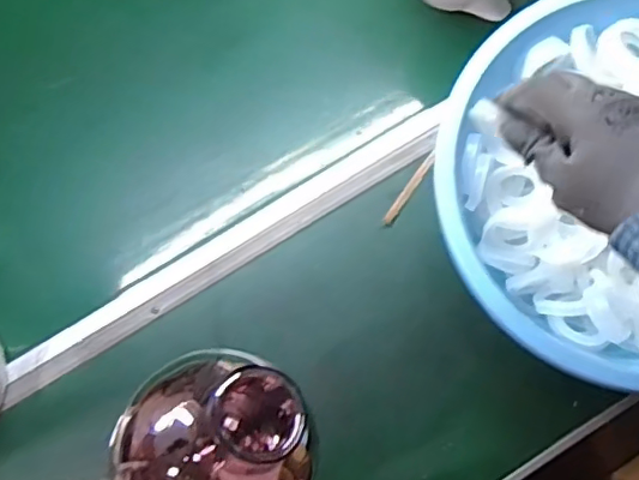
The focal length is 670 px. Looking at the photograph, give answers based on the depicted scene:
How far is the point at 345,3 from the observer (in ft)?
2.851

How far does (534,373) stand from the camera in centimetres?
67.3

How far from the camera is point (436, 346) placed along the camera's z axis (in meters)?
0.683

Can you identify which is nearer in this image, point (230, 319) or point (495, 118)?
point (495, 118)

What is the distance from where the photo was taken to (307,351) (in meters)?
0.701

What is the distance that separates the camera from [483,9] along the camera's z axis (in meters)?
0.777

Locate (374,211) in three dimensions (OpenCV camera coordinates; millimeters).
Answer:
(62, -30, 723)

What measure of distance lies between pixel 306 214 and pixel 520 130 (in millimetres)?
362

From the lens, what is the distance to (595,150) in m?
0.360

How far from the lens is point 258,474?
1.280 ft

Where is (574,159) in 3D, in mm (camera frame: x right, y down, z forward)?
(146, -46, 373)

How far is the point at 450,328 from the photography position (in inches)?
27.01

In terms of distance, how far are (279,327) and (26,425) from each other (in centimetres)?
27.7

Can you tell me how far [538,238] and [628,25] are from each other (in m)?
0.218

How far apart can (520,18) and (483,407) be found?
1.244 feet

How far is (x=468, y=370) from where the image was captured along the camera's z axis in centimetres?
68.0

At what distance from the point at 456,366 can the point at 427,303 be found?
2.81 inches

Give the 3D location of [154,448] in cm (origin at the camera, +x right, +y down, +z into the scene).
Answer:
(-9.8, 12.7, 41.5)

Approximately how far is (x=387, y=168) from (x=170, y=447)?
41.4 centimetres
